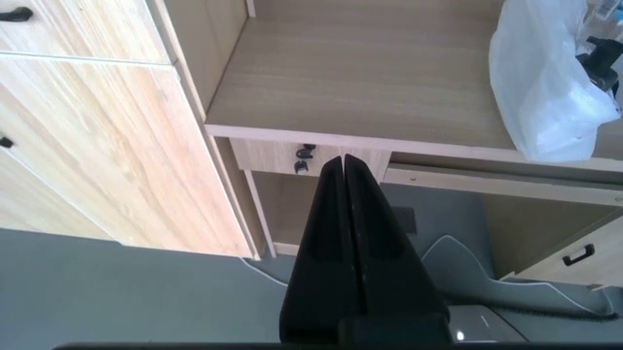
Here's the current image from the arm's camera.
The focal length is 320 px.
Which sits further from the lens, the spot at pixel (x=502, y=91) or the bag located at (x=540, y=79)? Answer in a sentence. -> Of the bag located at (x=540, y=79) and the spot at pixel (x=502, y=91), the more remote from the camera is the spot at pixel (x=502, y=91).
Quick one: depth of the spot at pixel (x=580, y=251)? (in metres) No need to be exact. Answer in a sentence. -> The spot at pixel (x=580, y=251) has a depth from the camera of 0.80 metres.
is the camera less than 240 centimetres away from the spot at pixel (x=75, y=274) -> Yes
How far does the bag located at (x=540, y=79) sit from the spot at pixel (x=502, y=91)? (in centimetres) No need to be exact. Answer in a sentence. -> Going straight from the spot at pixel (x=502, y=91) to the bag located at (x=540, y=79) covers 8 centimetres.
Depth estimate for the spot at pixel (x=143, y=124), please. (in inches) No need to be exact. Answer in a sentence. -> Looking through the camera, the spot at pixel (x=143, y=124) is about 21 inches away.
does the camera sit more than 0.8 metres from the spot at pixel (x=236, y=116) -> No
